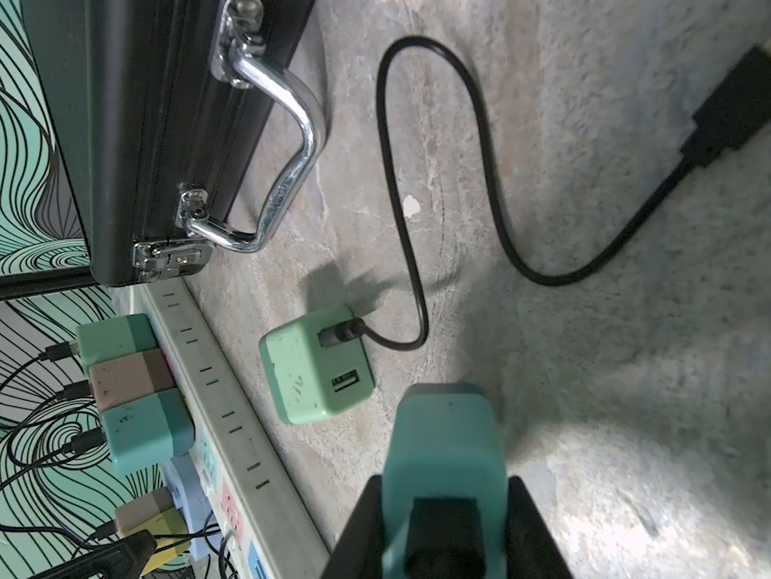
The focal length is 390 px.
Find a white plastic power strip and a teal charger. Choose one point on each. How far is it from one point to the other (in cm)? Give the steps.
White plastic power strip: pixel (278, 551), depth ≈ 22.1 cm
Teal charger: pixel (148, 427), depth ≈ 26.8 cm
Offset across the image ≈ 12.0 cm
Depth offset = 26.8 − 22.1 = 4.7 cm
Distance = √(offset across the image² + depth offset²) = √(12.0² + 4.7²) = 12.9 cm
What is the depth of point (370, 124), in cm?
14.4
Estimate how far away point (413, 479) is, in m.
0.079
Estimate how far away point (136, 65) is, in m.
0.138
